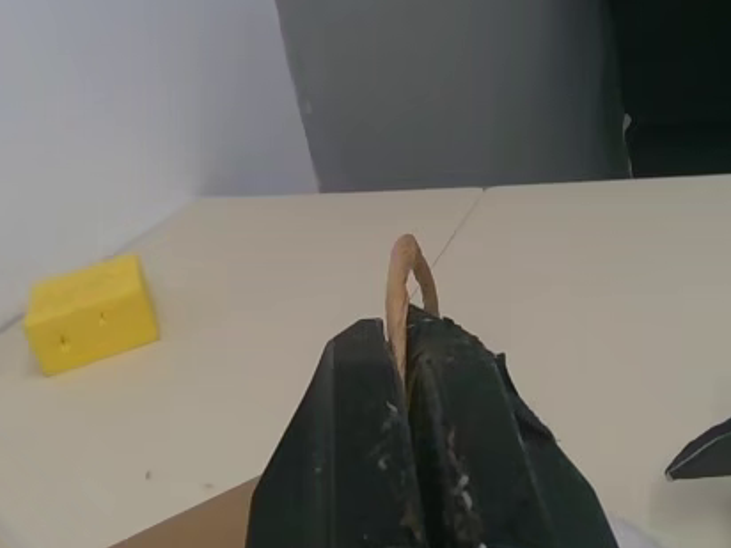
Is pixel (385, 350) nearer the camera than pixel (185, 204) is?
yes

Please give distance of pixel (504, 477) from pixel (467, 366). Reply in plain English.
The distance from pixel (504, 477) to pixel (467, 366) is 1.6 cm.

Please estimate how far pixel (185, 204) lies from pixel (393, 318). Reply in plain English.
As the crow flies, pixel (185, 204) to pixel (393, 318) is 84.1 cm.

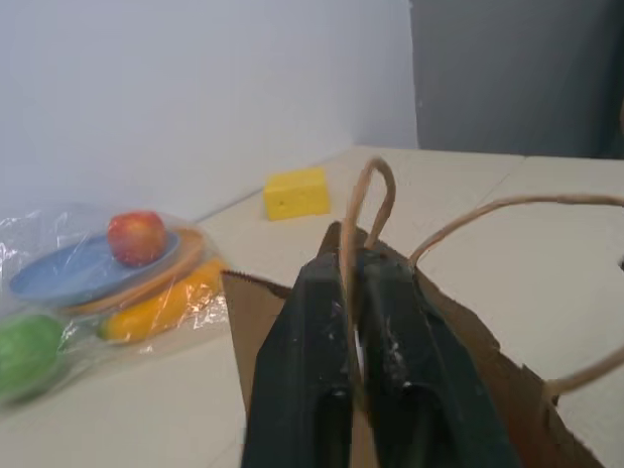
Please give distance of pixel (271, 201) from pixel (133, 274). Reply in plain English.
The distance from pixel (271, 201) to pixel (133, 274) is 27.9 cm.

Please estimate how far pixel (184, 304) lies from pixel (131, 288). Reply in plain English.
As the crow flies, pixel (184, 304) to pixel (131, 288) is 5.8 cm.

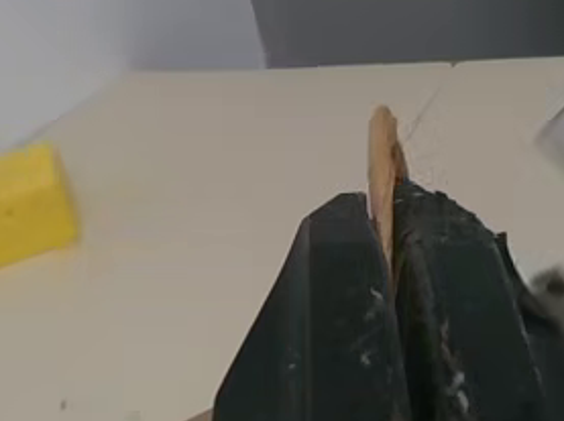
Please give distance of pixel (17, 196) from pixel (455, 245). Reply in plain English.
The distance from pixel (17, 196) to pixel (455, 245) is 56.3 cm.

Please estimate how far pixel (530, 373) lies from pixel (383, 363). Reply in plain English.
As the crow flies, pixel (530, 373) to pixel (383, 363) is 1.1 cm.

